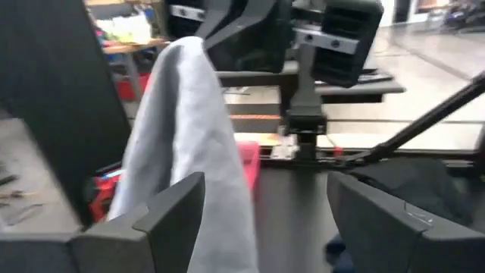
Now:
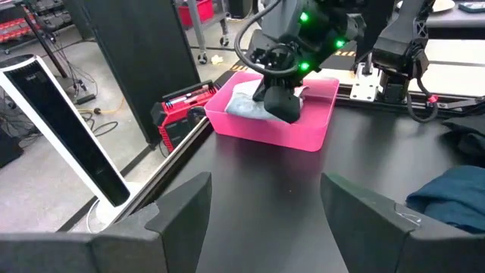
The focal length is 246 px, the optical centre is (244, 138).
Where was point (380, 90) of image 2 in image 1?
[297, 149]
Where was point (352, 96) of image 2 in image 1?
[272, 156]
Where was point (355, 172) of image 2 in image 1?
[279, 230]
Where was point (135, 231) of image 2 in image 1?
on the gripper
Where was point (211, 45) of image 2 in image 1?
hidden
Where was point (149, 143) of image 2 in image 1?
[79, 225]
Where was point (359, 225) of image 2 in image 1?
on the gripper
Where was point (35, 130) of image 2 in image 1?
out of view
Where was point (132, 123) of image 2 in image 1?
[59, 205]
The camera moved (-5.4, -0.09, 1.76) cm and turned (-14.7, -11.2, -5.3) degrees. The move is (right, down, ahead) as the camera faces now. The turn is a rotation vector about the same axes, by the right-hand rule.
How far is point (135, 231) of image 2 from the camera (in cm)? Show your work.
In image 1: it moves with the camera, so can't triangulate
Estimated depth ≈ 5.7 cm
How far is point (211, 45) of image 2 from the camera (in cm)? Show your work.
In image 1: hidden, so can't triangulate
Estimated depth ≈ 334.7 cm
